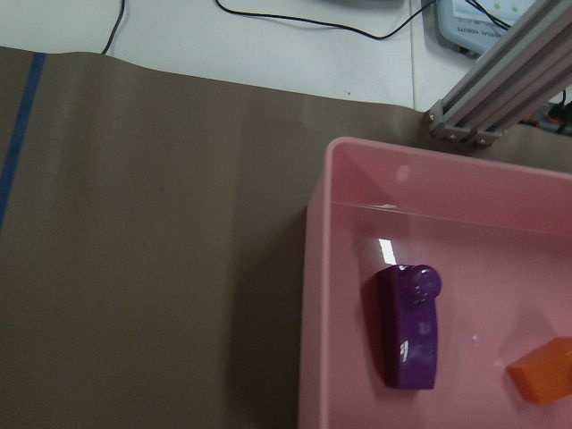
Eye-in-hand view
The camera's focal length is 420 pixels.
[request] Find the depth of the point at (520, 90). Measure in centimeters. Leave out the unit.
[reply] 33.7
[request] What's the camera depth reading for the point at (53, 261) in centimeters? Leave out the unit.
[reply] 32.2
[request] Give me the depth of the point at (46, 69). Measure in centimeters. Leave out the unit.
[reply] 36.7
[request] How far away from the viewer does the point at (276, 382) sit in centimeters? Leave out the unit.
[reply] 32.4
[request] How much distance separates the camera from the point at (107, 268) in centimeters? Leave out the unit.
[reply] 32.8
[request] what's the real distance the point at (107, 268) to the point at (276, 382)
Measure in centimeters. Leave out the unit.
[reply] 16.0
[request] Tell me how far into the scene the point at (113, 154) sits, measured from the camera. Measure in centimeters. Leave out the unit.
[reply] 35.5
